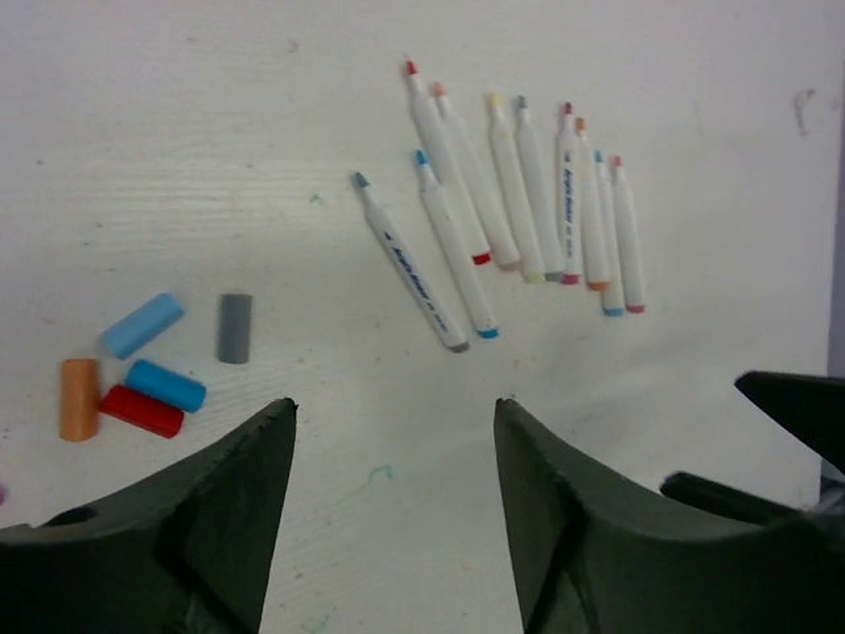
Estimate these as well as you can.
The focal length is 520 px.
**Question:** Lateral offset, tool tip to the blue pen cap at x=151, y=379? Measure in meters.
**Answer:** Left 0.104 m.

**Question:** How far should the hand move laterally to line up with the thin white plastic pen at x=376, y=214? Measure in meters.
**Answer:** Left 0.018 m.

**Question:** Would you say the small grey tube at x=235, y=304 is less than 0.22 m from the gripper's fingertips?
**Answer:** Yes.

**Question:** How far should the end effector advance along its axis to be level with the blue pen cap at x=151, y=379? Measure in meters.
**Answer:** 0.039 m.

**Question:** How far past the fingertips, in the pointing direction, is the thin white plastic pen at x=376, y=214? Measure in meters.
**Answer:** 0.130 m.

